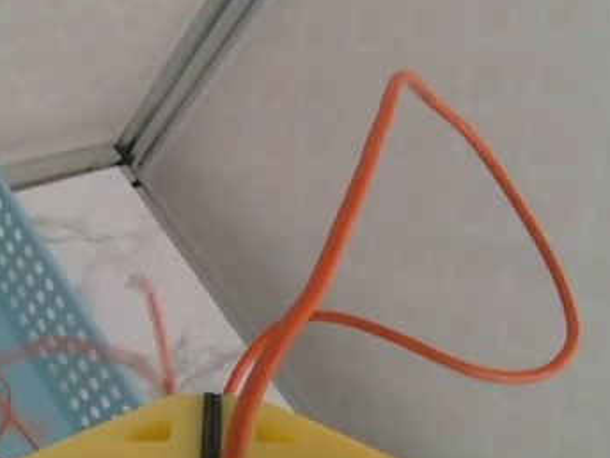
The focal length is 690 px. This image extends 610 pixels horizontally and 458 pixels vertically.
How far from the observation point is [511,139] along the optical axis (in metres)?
0.546

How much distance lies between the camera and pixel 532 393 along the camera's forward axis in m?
0.591

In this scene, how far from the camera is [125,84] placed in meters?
0.647

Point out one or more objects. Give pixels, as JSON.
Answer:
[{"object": "orange cable", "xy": [353, 197]}]

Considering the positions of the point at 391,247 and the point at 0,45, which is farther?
the point at 391,247

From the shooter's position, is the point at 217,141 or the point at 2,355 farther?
the point at 217,141

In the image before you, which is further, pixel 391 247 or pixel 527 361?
pixel 391 247

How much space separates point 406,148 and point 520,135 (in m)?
0.091

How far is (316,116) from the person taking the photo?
0.632m

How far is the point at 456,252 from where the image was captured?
1.952 ft

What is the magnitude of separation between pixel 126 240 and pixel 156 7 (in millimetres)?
212

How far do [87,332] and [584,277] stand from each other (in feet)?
1.197

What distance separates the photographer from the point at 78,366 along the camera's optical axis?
0.466 m

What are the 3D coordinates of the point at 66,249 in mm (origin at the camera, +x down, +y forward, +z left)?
(18, 585, 209)

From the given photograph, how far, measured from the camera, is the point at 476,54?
54.3 cm

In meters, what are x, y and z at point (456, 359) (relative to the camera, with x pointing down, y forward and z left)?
(0.103, 0.570, -0.118)

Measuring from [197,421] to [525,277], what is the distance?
521 millimetres

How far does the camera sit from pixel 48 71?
54.1 cm
